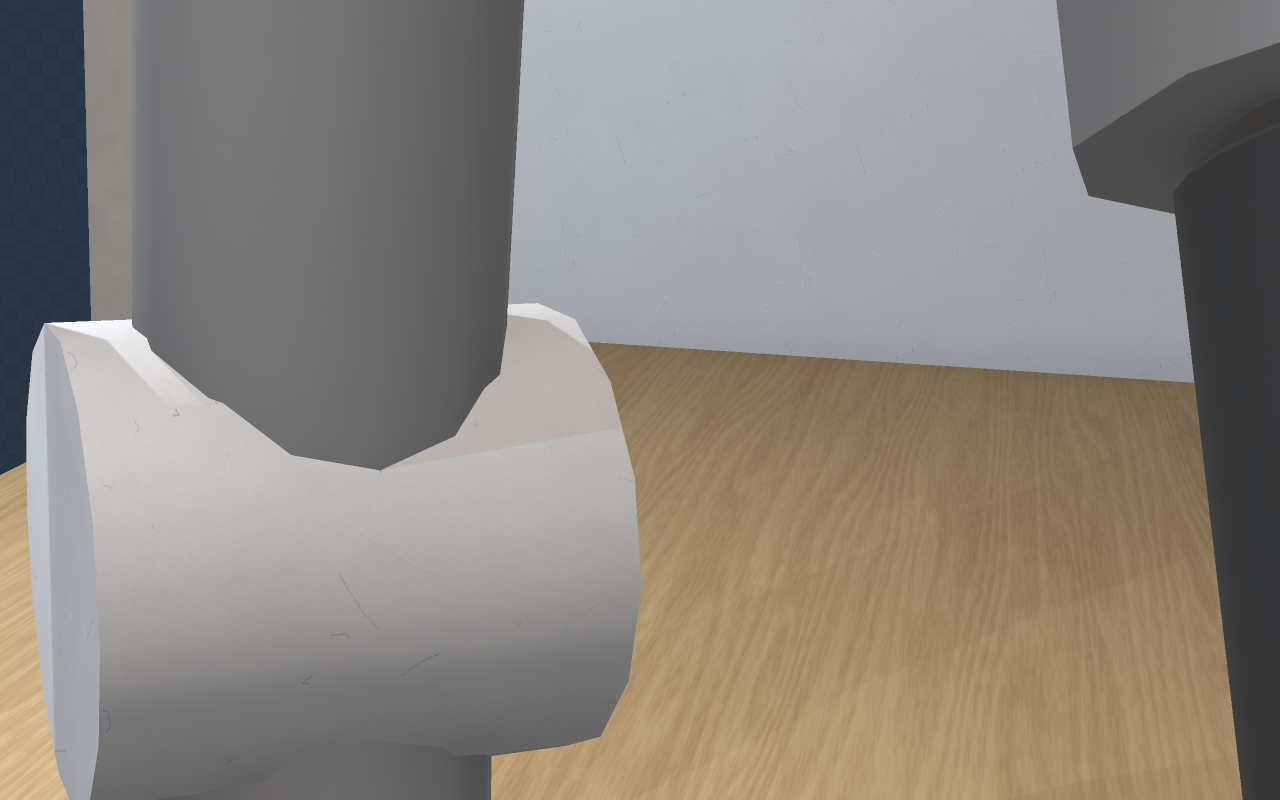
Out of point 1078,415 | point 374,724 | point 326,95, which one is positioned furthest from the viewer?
point 1078,415

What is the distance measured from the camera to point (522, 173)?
1.627 m

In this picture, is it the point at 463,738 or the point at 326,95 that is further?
the point at 463,738

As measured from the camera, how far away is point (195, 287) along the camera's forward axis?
1.378 ft

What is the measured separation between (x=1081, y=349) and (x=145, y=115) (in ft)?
4.056

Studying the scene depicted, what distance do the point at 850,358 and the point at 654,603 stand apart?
65.9 centimetres

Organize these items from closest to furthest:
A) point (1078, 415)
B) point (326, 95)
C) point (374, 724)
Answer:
point (326, 95) < point (374, 724) < point (1078, 415)

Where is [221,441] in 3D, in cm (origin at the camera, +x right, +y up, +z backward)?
(-8.7, -0.9, -42.0)

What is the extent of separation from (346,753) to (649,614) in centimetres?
52.8

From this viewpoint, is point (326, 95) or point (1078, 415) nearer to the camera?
point (326, 95)

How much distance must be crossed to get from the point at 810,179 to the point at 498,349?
3.804ft

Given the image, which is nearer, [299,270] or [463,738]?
[299,270]

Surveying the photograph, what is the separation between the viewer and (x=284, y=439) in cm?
42.3

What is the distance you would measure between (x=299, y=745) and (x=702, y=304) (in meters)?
1.201

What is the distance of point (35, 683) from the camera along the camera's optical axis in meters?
0.851

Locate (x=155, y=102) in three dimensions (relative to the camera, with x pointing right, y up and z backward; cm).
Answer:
(-10.0, 6.2, -41.7)

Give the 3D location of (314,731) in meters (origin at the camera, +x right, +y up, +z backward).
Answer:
(-0.070, -0.071, -0.434)

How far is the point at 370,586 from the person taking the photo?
42.5 cm

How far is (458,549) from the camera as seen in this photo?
43.3 centimetres

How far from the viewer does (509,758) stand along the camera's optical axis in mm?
789

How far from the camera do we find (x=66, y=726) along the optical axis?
45.6 cm

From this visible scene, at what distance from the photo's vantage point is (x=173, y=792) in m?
0.436

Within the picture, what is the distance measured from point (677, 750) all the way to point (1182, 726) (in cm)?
21.8
